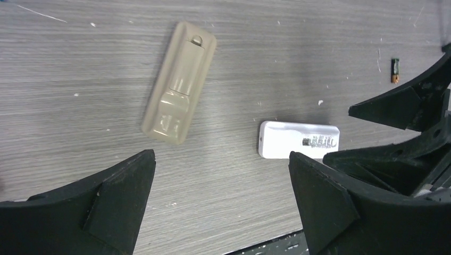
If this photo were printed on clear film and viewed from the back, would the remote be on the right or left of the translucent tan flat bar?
left
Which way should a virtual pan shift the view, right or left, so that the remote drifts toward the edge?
left
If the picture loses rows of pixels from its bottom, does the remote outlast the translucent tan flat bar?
no
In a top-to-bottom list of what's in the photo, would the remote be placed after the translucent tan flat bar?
yes
